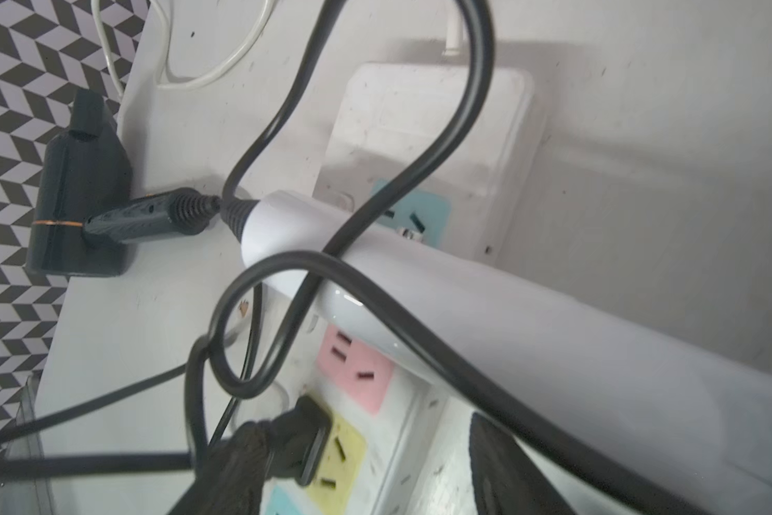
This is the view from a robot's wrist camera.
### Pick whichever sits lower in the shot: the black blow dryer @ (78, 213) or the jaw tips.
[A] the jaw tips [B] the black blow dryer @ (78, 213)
A

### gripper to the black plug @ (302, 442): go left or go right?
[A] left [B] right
A

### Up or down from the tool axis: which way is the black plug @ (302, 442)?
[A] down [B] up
A

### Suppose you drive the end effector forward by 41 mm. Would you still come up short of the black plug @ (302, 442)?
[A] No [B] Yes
A

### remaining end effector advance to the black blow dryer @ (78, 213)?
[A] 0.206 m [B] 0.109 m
A

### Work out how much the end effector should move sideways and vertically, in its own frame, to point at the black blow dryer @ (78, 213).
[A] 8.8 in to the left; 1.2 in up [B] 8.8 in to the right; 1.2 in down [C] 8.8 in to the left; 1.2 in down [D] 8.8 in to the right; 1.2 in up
C

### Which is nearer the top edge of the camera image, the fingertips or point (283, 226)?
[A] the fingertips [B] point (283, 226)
B

